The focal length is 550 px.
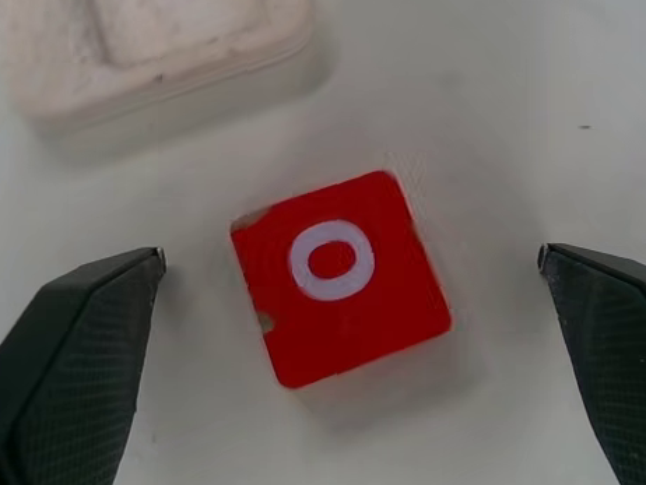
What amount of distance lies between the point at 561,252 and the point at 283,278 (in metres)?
0.046

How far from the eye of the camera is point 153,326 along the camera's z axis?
0.338ft

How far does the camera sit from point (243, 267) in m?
0.093

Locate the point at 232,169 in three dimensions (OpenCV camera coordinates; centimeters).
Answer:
(-1.8, -1.4, 10.9)

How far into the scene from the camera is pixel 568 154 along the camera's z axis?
0.110m

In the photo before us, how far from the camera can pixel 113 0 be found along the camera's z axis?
10.1cm

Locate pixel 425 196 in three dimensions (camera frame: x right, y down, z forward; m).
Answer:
(0.020, -0.009, 0.109)

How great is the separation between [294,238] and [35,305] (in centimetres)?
4.0

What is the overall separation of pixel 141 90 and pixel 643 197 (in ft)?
0.327

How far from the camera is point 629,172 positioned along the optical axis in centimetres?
11.0

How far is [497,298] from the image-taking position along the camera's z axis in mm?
105

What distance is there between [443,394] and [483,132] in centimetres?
5.2

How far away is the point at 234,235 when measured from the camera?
0.344 ft

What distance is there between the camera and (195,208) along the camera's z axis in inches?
4.24

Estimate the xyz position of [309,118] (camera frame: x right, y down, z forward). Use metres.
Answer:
(-0.003, -0.025, 0.110)

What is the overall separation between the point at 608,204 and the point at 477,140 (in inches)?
1.14

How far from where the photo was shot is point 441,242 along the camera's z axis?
4.23 inches

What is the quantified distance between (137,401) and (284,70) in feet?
0.222
